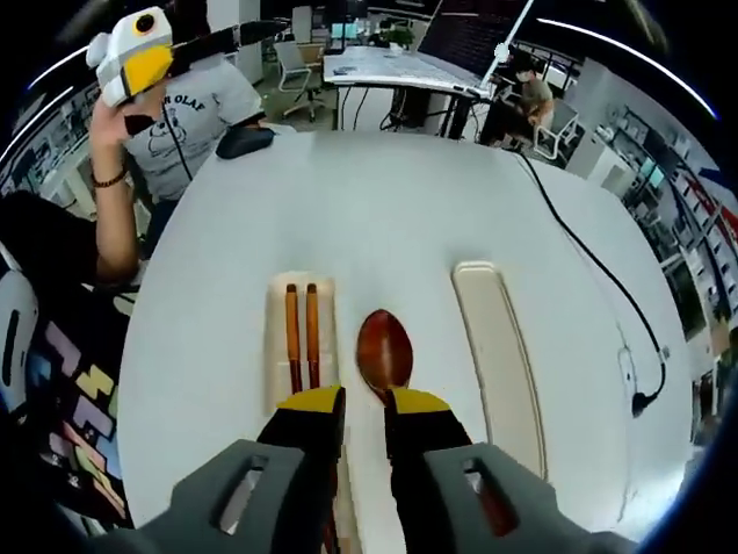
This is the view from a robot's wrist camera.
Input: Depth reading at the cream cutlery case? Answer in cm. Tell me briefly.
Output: Maybe 17.1 cm.
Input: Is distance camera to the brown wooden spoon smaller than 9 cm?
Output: No.
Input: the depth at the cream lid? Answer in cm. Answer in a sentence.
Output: It's about 18.3 cm away.
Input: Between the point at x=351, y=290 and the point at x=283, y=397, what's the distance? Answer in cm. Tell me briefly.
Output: Best guess: 10.1 cm.
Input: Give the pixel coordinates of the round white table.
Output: x=392, y=220
